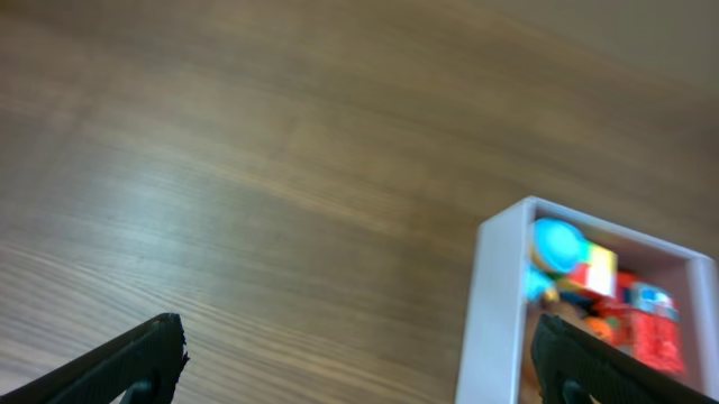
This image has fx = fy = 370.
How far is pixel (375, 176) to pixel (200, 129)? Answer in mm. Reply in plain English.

Around 197 mm, point to point.

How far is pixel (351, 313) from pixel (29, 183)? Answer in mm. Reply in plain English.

It comes to 327 mm.

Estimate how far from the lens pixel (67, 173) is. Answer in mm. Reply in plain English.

I'd estimate 349 mm.

